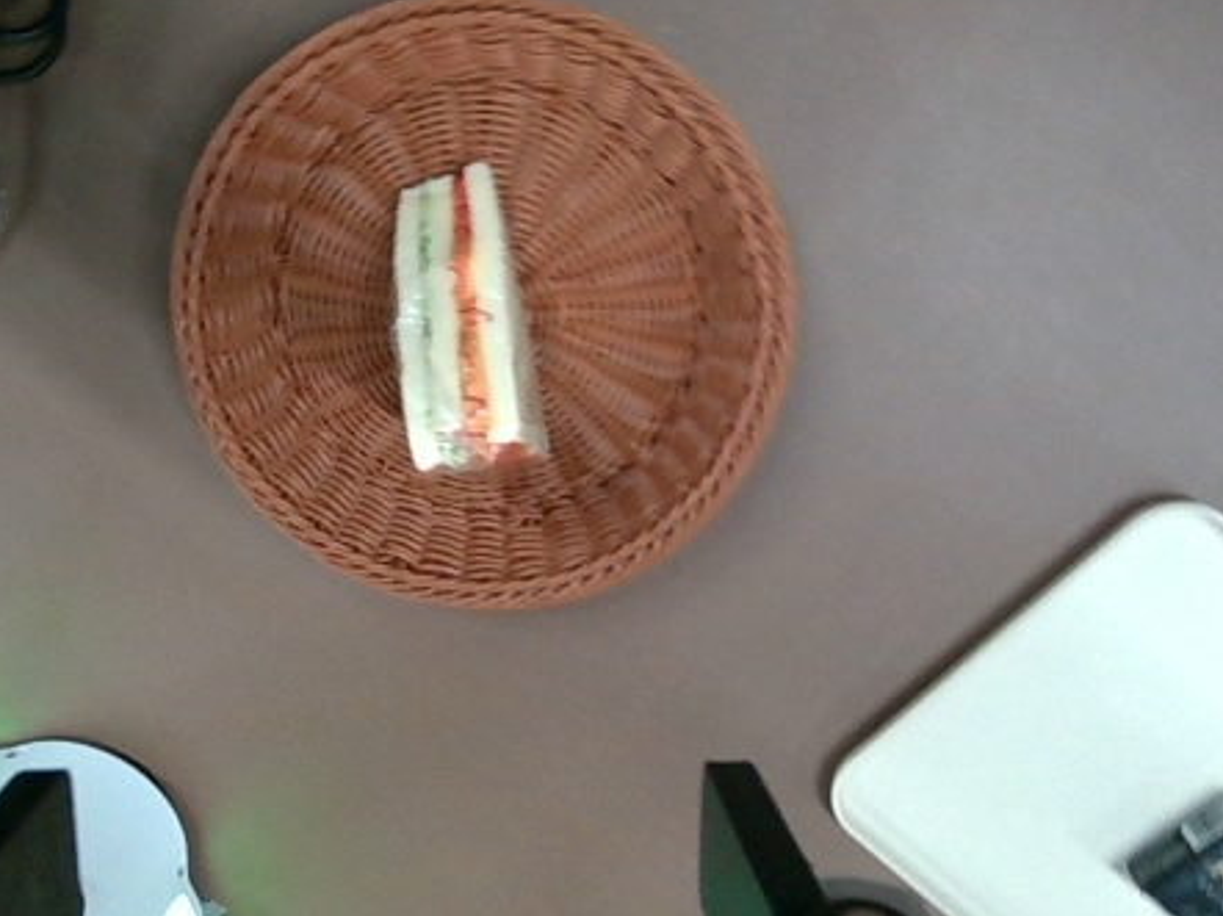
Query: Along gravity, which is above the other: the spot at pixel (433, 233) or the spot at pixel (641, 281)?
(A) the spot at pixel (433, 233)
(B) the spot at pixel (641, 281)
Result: A
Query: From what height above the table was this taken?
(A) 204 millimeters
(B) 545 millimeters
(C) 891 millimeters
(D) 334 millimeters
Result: B
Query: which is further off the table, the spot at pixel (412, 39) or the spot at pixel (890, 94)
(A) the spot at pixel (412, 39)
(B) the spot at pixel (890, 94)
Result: A
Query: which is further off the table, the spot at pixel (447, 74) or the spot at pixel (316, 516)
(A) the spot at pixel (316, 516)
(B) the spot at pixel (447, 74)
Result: A
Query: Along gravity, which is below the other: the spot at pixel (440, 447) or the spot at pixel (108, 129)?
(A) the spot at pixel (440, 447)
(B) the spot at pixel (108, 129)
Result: B
